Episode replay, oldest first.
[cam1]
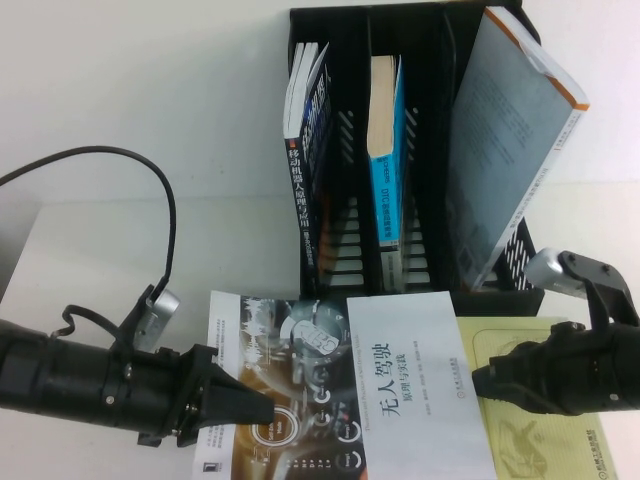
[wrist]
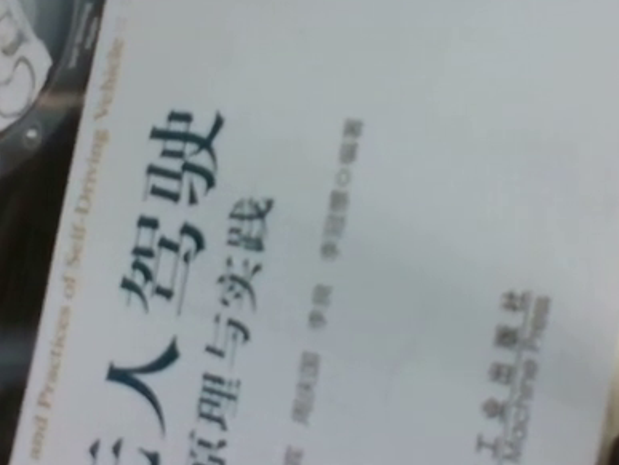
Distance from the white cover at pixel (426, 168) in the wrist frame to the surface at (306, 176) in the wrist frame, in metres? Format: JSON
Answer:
{"estimate_m": 0.019}
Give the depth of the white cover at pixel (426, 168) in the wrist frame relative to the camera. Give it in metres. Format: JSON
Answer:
{"estimate_m": 0.127}
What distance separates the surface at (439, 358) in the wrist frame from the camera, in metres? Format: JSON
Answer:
{"estimate_m": 0.124}
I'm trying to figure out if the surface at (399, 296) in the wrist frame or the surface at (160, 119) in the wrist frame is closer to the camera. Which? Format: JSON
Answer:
{"estimate": "surface at (399, 296) in the wrist frame"}
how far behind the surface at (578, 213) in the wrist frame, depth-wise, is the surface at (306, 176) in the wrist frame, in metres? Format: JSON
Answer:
{"estimate_m": 0.020}
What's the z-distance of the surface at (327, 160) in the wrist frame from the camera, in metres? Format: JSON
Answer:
{"estimate_m": 0.136}
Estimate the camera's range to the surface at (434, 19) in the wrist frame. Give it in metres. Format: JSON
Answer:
{"estimate_m": 0.129}
